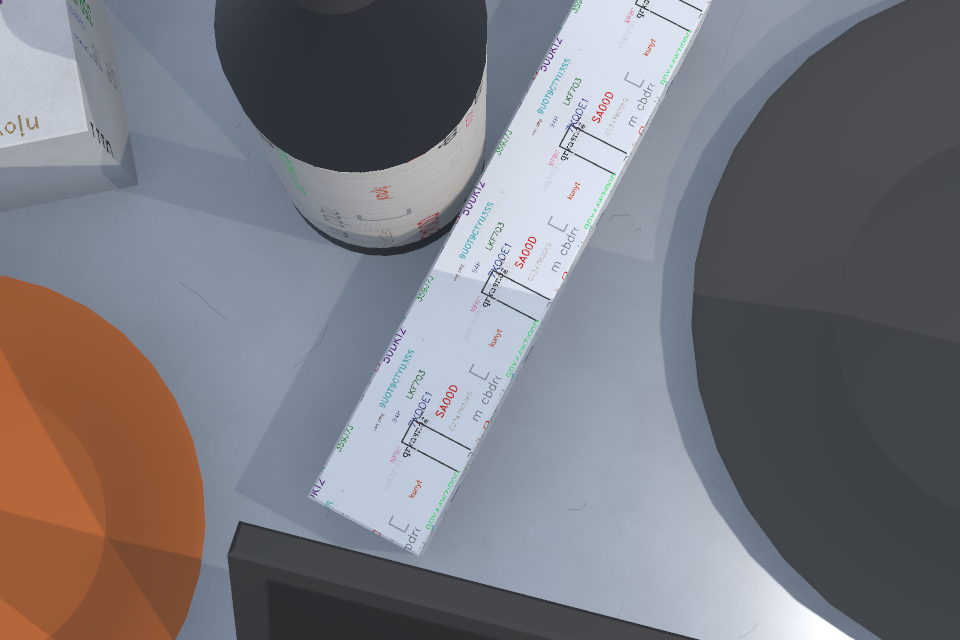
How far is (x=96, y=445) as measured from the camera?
0.531 metres

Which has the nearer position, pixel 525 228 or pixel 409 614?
pixel 409 614

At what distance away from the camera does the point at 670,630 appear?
20.80 inches

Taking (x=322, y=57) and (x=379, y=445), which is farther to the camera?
(x=379, y=445)

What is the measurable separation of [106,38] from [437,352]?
162 mm

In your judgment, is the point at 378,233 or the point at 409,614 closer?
the point at 409,614

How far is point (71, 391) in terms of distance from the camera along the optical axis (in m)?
0.530

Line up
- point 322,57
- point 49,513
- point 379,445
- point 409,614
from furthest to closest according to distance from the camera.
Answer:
point 49,513 → point 379,445 → point 322,57 → point 409,614

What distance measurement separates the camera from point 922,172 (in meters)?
0.546

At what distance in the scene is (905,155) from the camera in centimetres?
54.5

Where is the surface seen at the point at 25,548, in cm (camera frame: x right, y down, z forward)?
(-14.8, 7.5, 52.8)

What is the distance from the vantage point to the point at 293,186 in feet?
1.565

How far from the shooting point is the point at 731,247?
0.531 m

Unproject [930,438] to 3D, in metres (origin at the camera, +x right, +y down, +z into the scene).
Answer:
(0.149, 0.039, 0.533)

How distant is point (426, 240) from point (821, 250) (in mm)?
132

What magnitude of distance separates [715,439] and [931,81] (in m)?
0.143

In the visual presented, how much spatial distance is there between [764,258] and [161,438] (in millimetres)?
205

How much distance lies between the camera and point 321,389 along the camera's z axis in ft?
1.769

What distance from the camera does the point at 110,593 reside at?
522mm

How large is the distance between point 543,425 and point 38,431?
0.547ft

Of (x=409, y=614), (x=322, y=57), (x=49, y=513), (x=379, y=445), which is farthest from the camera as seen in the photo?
(x=49, y=513)

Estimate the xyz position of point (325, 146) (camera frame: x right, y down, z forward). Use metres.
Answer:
(-0.039, -0.043, 0.403)

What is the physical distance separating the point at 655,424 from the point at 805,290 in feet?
0.219
